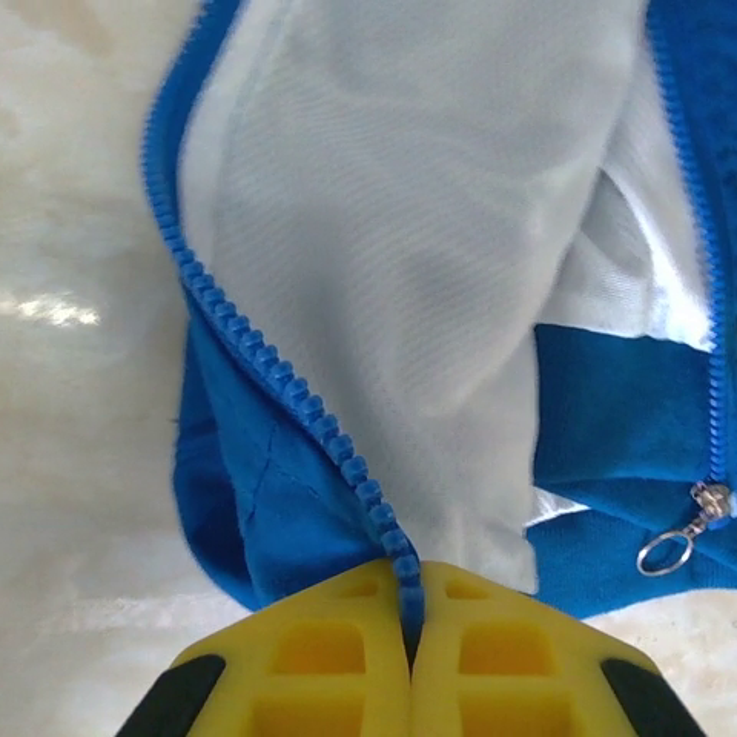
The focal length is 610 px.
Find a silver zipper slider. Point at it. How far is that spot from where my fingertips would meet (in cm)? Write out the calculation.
Where the fingertips would meet: pixel (412, 594), depth ≈ 9.4 cm
Silver zipper slider: pixel (716, 499), depth ≈ 20.1 cm
Ahead = object depth − fingertip depth = 20.1 − 9.4 = 10.7 cm
Right of the fingertips ≈ 10.3 cm
Down from the fingertips ≈ 0.8 cm
Straight-line distance = √(ahead² + right² + down²) = √(10.7² + 10.3² + 0.8²) = 14.9 cm
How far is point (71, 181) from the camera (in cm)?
14.5
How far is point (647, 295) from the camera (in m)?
0.170
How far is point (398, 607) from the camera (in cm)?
7.6
